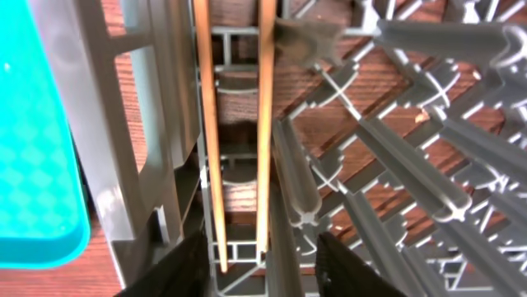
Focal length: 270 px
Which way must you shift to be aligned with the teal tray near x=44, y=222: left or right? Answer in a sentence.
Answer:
That's left.
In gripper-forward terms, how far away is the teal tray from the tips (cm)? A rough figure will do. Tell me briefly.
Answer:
Roughly 8 cm.
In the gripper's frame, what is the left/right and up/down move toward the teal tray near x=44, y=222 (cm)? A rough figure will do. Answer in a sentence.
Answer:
The gripper should go 16 cm left and 6 cm down.
